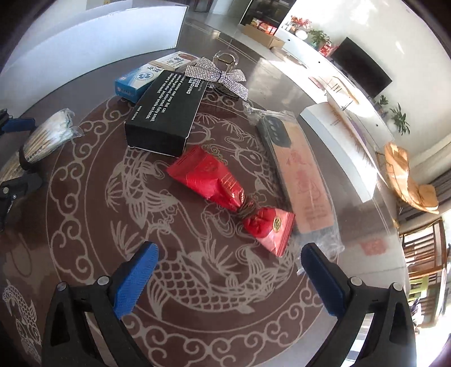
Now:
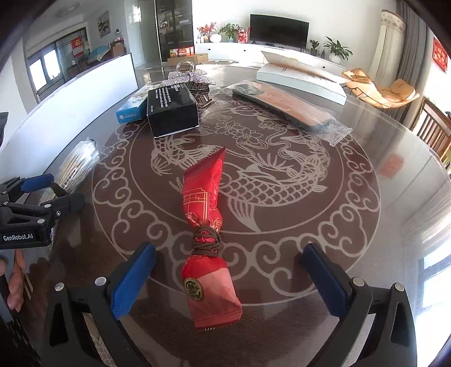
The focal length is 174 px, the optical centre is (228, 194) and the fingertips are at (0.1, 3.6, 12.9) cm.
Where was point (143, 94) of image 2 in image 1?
[160, 67]
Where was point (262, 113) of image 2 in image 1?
[266, 175]
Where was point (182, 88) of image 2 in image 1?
[195, 92]
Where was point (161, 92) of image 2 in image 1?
[171, 84]
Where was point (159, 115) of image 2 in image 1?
[136, 128]
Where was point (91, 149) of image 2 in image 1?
[62, 128]
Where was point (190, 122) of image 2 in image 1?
[170, 151]
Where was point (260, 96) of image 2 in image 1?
[281, 150]
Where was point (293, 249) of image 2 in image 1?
[179, 344]
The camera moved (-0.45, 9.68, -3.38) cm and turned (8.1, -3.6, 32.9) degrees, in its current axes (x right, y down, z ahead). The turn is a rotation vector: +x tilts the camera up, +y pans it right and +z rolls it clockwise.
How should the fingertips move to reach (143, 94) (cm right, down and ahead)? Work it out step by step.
In image 1: (160, 67)
Lens distortion: too large to triangulate
Estimated depth ≈ 23.0 cm
Right of the camera ≈ -14.2 cm
Down from the camera ≈ -16.7 cm
From the fingertips = (right, down, depth) − fingertips = (-14.2, -16.7, 23.0) − (0.1, 3.6, 12.9) = (-14.3, -20.3, 10.1) cm
Between the fingers? no
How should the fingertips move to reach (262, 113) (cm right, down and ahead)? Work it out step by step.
In image 1: (266, 175)
Lens distortion: too large to triangulate
Estimated depth ≈ 22.4 cm
Right of the camera ≈ 4.8 cm
Down from the camera ≈ -11.5 cm
From the fingertips = (right, down, depth) − fingertips = (4.8, -11.5, 22.4) − (0.1, 3.6, 12.9) = (4.7, -15.1, 9.5) cm
Between the fingers? no
